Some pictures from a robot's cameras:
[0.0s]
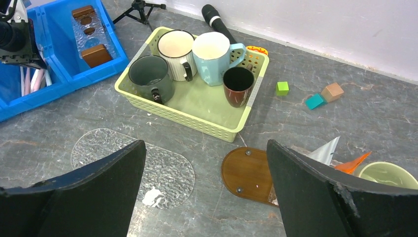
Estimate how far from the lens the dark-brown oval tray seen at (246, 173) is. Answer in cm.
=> It's roughly 42.1cm from the lens.
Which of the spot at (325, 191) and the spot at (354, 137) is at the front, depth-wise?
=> The spot at (325, 191), by the look of it.
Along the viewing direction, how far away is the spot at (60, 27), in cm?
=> Looks like 60.2cm.
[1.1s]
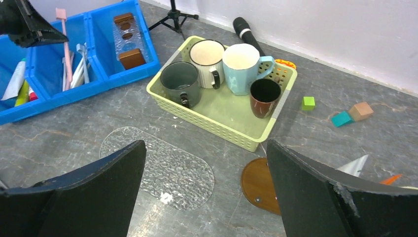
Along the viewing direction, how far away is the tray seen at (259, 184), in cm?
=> The camera is 42.2cm from the tray seen at (259, 184).
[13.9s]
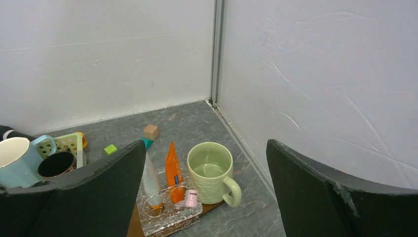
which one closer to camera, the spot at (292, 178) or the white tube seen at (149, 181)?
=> The spot at (292, 178) is closer to the camera.
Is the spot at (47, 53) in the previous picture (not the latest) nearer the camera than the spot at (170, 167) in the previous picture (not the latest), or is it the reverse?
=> The spot at (170, 167) in the previous picture (not the latest).
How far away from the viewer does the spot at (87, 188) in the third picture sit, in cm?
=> That's 7.7cm.
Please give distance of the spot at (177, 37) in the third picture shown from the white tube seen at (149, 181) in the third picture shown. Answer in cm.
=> Roughly 45.0cm.
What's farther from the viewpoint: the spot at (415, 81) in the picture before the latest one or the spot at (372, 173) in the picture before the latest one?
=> The spot at (415, 81) in the picture before the latest one, it's more distant.
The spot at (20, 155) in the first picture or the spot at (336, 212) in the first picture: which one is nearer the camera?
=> The spot at (336, 212) in the first picture is closer to the camera.
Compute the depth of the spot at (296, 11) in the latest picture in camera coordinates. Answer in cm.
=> It's 37.2cm away.
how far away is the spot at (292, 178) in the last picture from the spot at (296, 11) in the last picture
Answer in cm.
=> About 36.4cm, straight-line.
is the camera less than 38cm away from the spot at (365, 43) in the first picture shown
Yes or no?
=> No
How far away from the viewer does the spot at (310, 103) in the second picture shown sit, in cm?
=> Roughly 50.5cm.
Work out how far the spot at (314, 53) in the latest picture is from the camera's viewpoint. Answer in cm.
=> That's 35.5cm.
